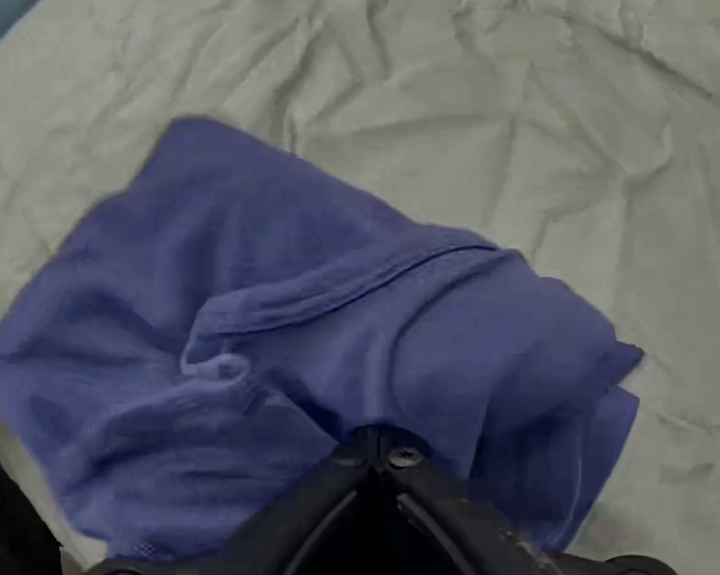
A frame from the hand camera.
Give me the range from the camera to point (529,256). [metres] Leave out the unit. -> 0.139
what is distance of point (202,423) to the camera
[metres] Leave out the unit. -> 0.097
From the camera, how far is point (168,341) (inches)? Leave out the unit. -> 4.4
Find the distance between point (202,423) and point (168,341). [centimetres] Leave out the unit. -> 3.1
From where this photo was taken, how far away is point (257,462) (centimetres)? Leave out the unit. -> 9.3
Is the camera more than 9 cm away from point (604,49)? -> yes
